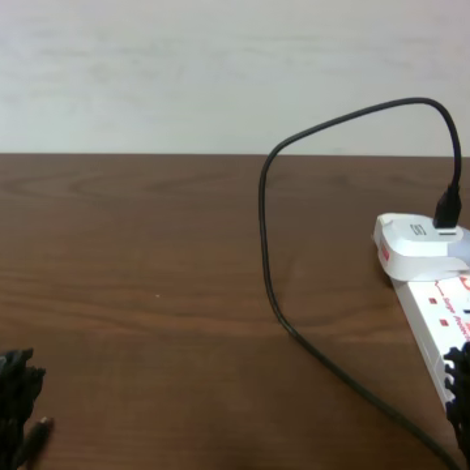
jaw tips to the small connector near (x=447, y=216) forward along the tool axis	24 centimeters.
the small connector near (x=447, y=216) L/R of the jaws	Right.
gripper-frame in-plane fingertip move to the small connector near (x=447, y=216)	17 centimeters right / 5 centimeters down.
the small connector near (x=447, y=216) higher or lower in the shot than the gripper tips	Higher.
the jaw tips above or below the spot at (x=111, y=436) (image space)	Above.
